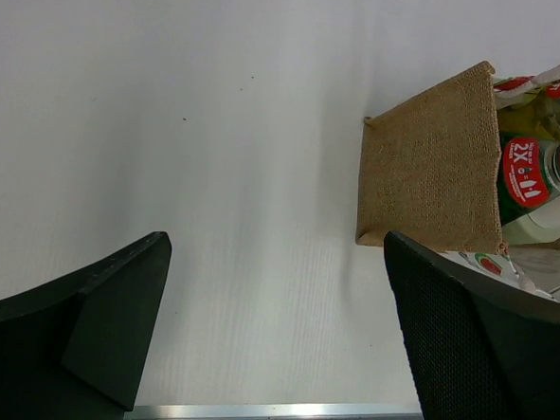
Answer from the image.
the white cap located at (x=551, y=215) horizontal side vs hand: right
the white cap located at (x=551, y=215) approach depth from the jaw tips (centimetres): 8.8
